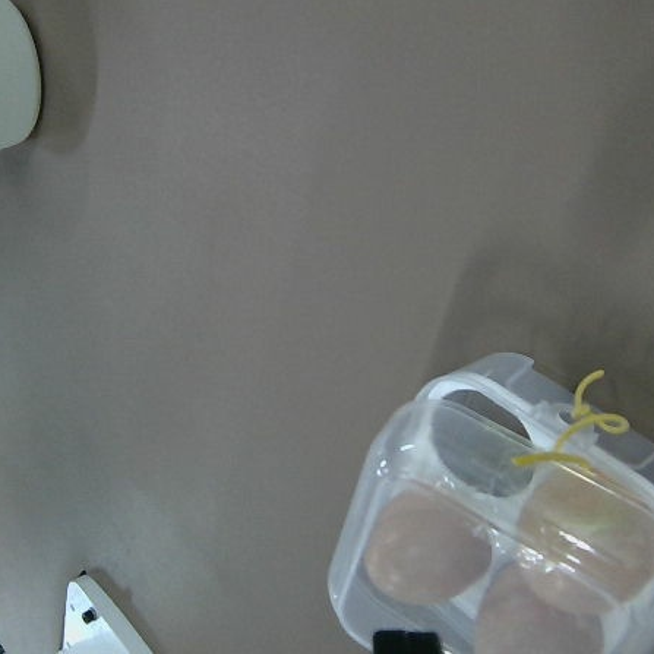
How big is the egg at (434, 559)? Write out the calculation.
Real size ≈ 4.2 cm
Opposite edges: (378, 522), (472, 584)
Apparent size = √((472 − 378)² + (584 − 522)²) = 113 px
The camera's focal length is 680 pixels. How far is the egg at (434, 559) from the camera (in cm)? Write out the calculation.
Distance from the camera = focal length × real size / apparent size = 680 × 4.2 / 113 = 25.3 cm
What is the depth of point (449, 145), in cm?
25.6
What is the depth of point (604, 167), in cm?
22.1
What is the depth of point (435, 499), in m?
0.256
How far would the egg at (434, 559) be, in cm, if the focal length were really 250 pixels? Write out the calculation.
Distance from the camera = focal length × real size / apparent size = 250 × 4.2 / 113 = 9.3 cm
